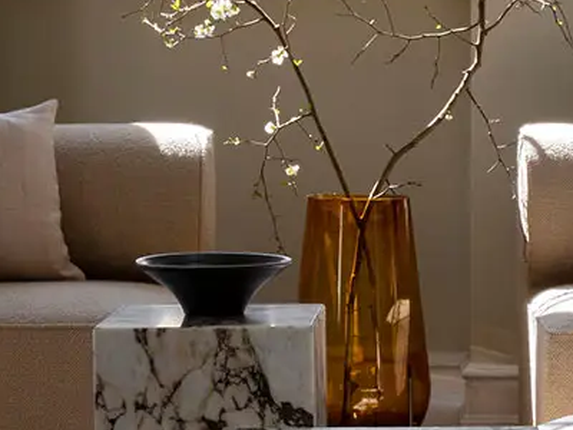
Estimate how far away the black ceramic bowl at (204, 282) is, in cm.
285.0
